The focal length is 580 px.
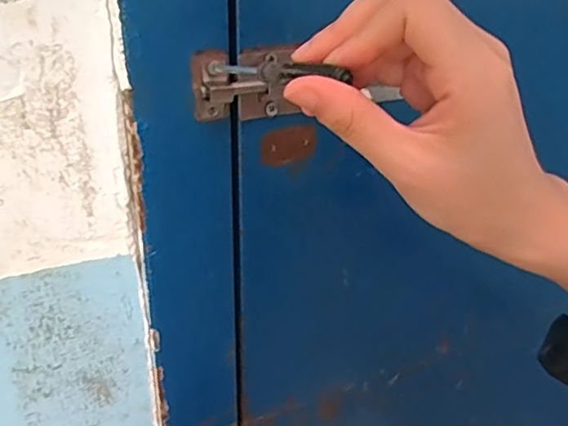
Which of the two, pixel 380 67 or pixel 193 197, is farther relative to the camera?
pixel 193 197

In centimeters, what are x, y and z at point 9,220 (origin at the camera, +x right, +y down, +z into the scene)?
(-14.1, 0.4, 29.6)

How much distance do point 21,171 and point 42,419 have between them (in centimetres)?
16.4

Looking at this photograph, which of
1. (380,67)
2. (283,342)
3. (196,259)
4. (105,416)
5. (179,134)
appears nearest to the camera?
(380,67)

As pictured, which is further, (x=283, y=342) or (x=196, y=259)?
(x=283, y=342)

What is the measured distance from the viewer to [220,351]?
0.386 m

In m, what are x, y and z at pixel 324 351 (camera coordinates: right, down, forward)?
(0.031, 0.105, 0.438)

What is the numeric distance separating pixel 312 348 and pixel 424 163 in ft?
0.798

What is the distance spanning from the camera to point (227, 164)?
12.91 inches

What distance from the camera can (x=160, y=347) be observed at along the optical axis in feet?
1.183

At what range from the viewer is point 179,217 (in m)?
0.323

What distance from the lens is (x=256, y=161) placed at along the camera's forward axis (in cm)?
33.5

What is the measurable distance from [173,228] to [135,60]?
94 mm

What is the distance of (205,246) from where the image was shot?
342mm

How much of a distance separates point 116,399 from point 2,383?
0.071 m

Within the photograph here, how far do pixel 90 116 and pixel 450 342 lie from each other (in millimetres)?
357

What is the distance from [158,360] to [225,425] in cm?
8.8

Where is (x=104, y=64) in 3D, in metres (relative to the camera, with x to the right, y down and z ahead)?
(-0.087, -0.072, 0.280)

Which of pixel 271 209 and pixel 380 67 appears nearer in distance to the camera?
pixel 380 67

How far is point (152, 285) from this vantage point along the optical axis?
1.100ft

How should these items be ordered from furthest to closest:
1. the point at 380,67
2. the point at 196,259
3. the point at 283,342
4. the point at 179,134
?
the point at 283,342 > the point at 196,259 > the point at 179,134 > the point at 380,67

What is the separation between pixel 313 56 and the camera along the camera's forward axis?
0.236 meters

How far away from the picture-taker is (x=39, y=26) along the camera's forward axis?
0.867 ft
